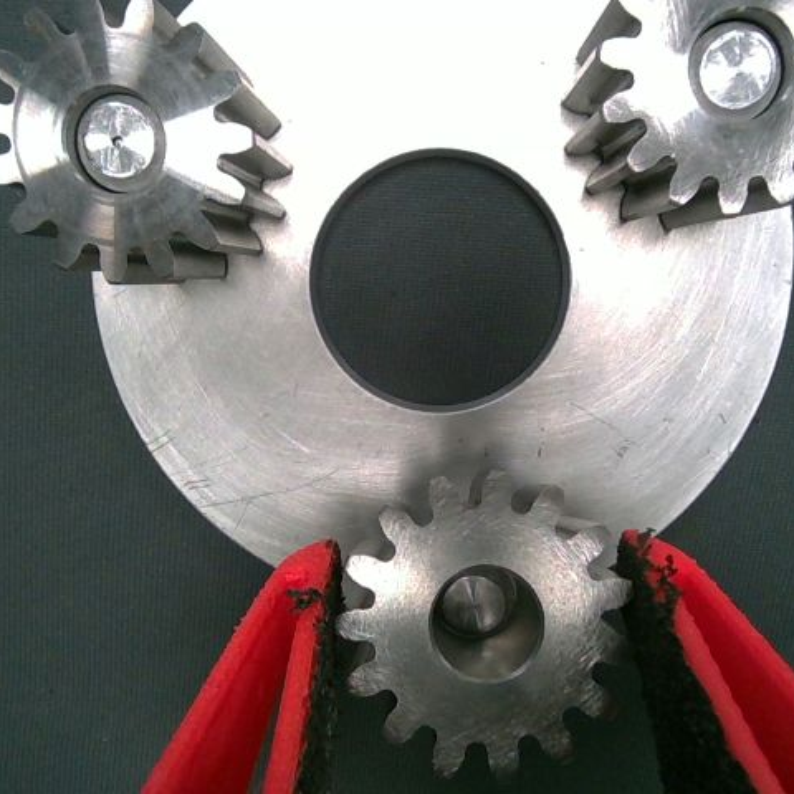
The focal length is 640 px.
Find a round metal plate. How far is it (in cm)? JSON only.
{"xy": [637, 406], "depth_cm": 12.8}
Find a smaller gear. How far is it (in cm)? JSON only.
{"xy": [487, 629], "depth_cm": 9.1}
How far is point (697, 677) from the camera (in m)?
0.069
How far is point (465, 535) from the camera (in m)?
0.084
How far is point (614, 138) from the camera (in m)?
0.104
